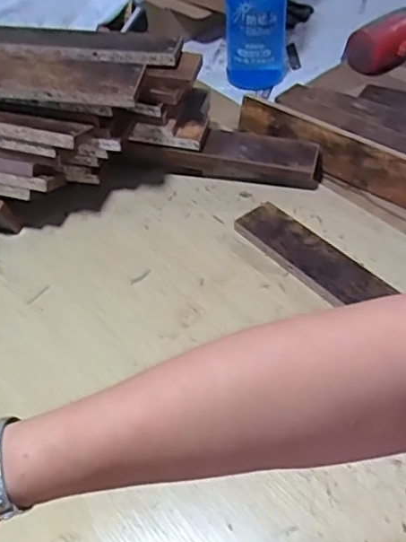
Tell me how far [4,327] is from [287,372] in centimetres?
49.7

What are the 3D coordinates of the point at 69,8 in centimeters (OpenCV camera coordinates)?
(-22.9, -44.9, 100.4)

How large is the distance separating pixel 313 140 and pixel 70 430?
665 mm

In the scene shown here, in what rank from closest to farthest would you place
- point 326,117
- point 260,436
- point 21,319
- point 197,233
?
point 260,436, point 21,319, point 197,233, point 326,117

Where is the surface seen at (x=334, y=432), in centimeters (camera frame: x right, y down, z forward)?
(6.0, 7.4, 25.9)

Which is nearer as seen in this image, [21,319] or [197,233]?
[21,319]

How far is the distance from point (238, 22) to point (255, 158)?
31.0 centimetres

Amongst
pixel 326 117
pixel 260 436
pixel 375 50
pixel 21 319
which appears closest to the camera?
pixel 260 436

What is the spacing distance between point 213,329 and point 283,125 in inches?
14.76

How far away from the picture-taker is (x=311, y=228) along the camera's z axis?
0.758 metres

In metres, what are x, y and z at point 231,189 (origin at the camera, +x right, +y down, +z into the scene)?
(0.041, -0.116, 0.835)

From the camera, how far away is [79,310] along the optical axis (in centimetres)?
67.8

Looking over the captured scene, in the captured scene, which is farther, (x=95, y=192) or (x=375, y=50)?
(x=375, y=50)

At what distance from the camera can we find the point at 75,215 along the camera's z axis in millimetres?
811

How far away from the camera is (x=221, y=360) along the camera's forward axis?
272 millimetres

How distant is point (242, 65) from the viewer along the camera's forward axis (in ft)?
3.370

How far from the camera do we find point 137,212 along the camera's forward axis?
804mm

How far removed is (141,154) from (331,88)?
0.364 meters

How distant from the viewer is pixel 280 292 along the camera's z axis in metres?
0.691

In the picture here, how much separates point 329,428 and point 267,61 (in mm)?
880

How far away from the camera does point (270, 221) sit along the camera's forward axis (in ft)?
2.454

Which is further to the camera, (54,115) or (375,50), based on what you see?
(375,50)

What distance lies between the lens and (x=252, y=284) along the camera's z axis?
699mm
